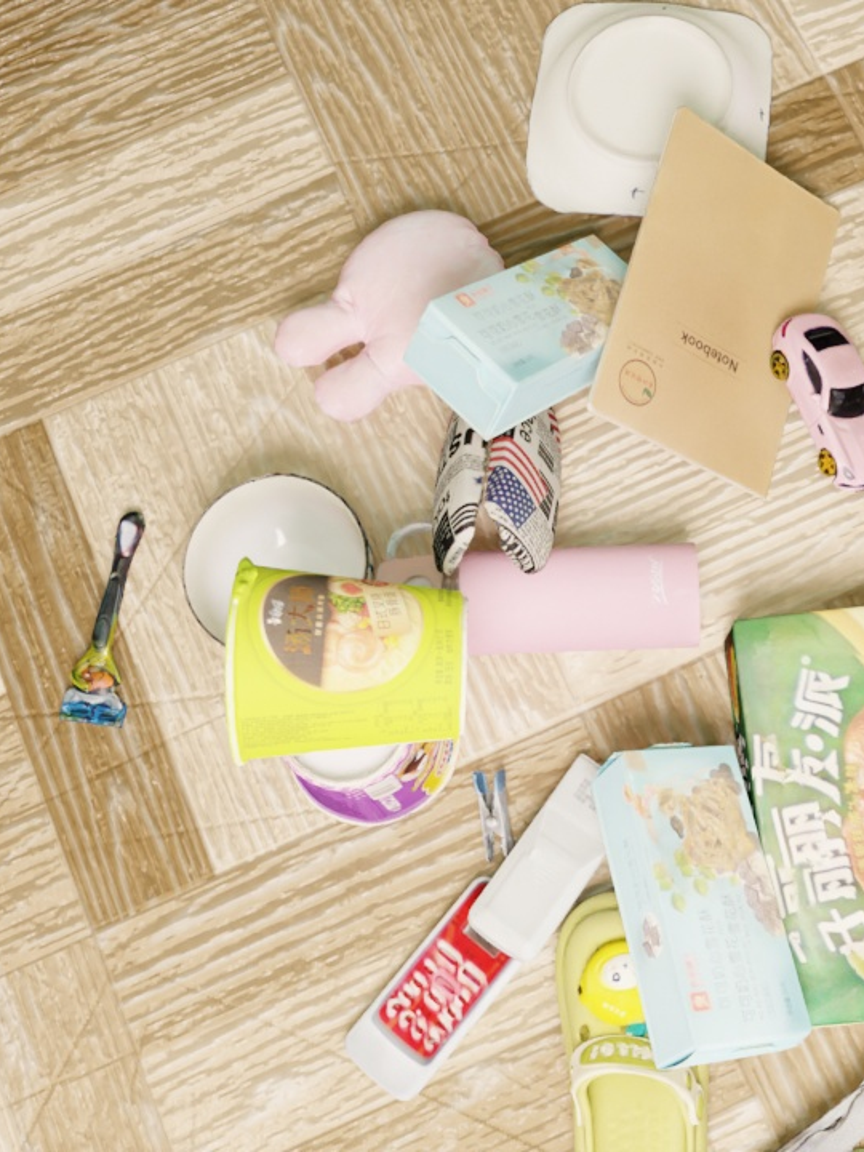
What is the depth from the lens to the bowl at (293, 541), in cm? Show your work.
Edges: (183, 587), (353, 510)
True size parallel to the image plane ≈ 11.7 cm
Apparent size = √((353 − 183)² + (587 − 510)²) = 187 px
Focal length ≈ 1470 px
Distance = focal length × true size / apparent size = 1470 × 11.7 / 187 = 92.0 cm
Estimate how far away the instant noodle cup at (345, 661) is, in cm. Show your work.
Edges: (225, 661), (465, 661)
True size parallel to the image plane ≈ 12.9 cm
Apparent size = 465 − 225 = 240 px
Distance = focal length × true size / apparent size = 1470 × 12.9 / 240 = 79.0 cm
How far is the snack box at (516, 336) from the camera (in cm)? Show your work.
Edges: (419, 379), (626, 264)
True size parallel to the image plane ≈ 14.6 cm
Apparent size = √((626 − 419)² + (379 − 264)²) = 237 px
Distance = focal length × true size / apparent size = 1470 × 14.6 / 237 = 90.6 cm
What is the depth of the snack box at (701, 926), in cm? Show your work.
Edges: (662, 746), (736, 1060)
True size parallel to the image plane ≈ 18.1 cm
Apparent size = √((736 − 662)² + (1060 − 746)²) = 323 px
Distance = focal length × true size / apparent size = 1470 × 18.1 / 323 = 82.4 cm
